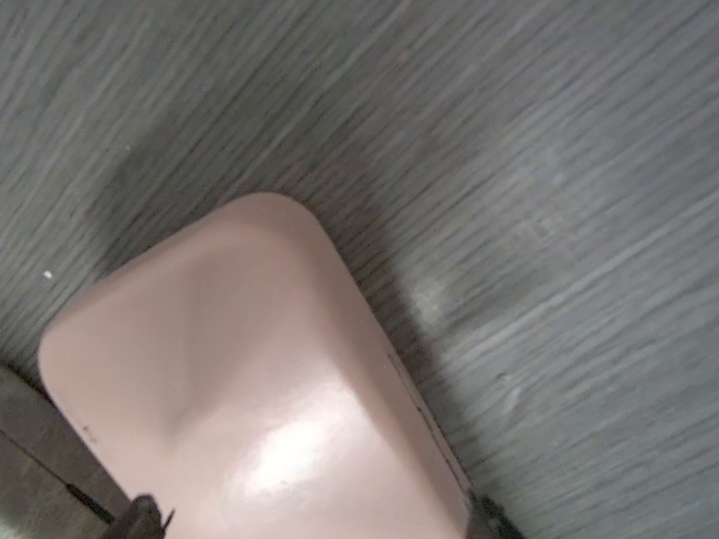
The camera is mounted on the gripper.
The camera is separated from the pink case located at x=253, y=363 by 0.10 meters.
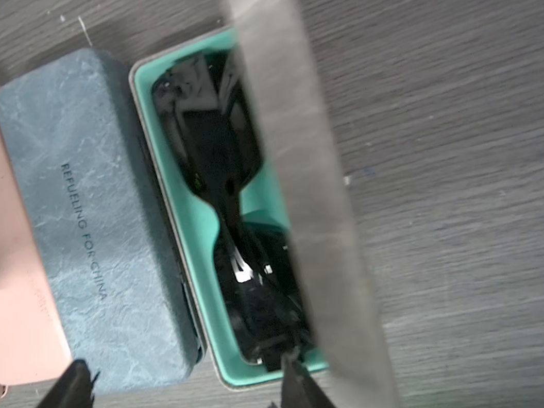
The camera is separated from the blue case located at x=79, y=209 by 0.15 meters.
